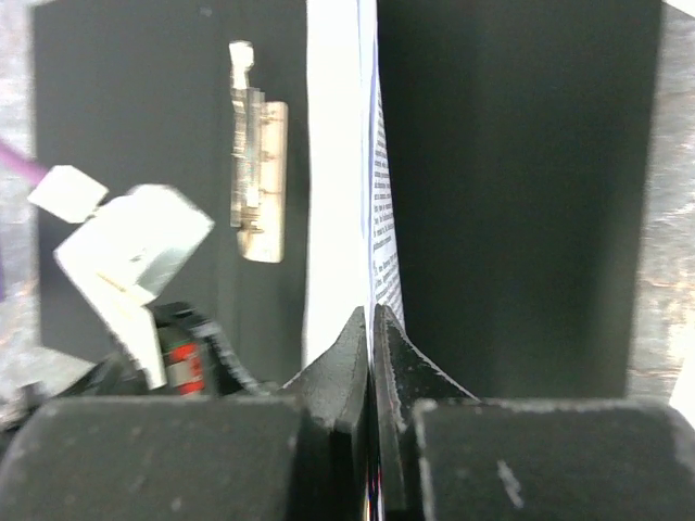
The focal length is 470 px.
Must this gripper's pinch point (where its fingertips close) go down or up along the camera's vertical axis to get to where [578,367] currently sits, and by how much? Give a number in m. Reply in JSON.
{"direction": "down", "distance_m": 0.033}

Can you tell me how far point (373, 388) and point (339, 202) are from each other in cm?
20.2

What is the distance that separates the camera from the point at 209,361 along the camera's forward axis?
0.20 meters

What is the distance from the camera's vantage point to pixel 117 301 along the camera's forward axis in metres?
0.18

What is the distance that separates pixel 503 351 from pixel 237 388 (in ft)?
0.43

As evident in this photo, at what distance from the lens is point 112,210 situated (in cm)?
17.9

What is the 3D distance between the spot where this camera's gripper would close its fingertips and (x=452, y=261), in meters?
0.11

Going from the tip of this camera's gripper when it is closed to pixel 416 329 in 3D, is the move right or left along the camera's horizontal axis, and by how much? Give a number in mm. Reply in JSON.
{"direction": "right", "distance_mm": 30}

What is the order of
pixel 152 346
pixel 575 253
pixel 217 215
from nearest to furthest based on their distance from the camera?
1. pixel 152 346
2. pixel 575 253
3. pixel 217 215

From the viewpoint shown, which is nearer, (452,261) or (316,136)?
(452,261)

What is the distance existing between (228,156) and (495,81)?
0.18m

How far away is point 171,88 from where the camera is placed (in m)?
0.35

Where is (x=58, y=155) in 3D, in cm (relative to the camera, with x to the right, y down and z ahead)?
(-25.3, -9.2, 42.7)

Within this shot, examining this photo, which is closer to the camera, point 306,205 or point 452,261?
point 452,261

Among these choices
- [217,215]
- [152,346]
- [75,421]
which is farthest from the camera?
[217,215]

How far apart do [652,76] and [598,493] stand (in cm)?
22.1

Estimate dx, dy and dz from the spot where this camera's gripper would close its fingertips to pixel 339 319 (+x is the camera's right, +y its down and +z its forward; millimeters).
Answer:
(-13, 18, 134)

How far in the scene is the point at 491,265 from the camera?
233 mm

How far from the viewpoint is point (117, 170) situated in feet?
1.26

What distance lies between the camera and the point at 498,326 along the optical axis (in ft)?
0.76

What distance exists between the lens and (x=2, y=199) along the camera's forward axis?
48.0cm

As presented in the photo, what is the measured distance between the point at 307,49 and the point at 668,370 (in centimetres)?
25.6

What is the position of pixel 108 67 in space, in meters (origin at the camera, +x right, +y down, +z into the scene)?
(-0.189, -0.153, 0.383)

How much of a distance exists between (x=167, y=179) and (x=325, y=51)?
155 mm

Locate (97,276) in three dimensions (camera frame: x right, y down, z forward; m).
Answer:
(-0.090, 0.006, 0.175)

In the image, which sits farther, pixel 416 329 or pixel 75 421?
pixel 416 329

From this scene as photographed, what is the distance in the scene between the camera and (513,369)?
0.23 meters
